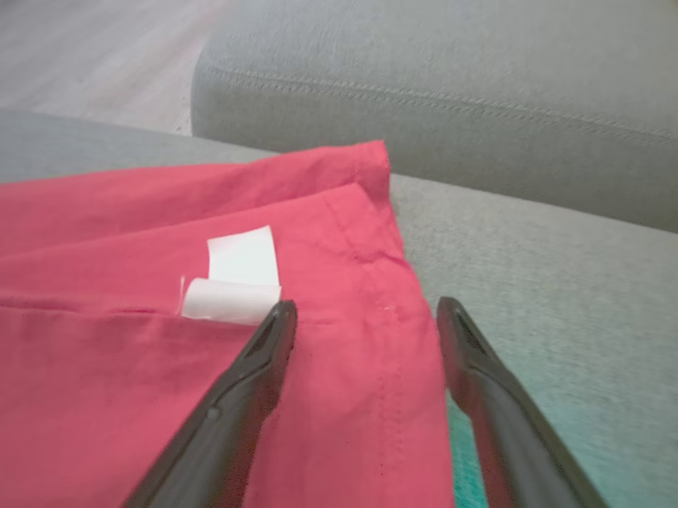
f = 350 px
Operator: Check if pixel (79,410) is closer to camera than pixel (118,158). Return a boolean.
Robot: True
Operator: Can you tell how far pixel (298,216) is from the camera? Roughly is fine.
Robot: Close to 15 cm.
Operator: What's the range from the camera to pixel (26,62)? Roughly is fine.
Robot: Estimated at 108 cm.
Operator: From this vantage point, how far off is pixel (675,382)? Roughly is fine.
Robot: Estimated at 11 cm.
Operator: Is pixel (213,414) nearer the camera than pixel (417,216), or is it the reverse?
Robot: Pixel (213,414) sits closer.
Operator: How far does pixel (118,158) sit from pixel (213,414)? Roughly is fine.
Robot: Around 19 cm.
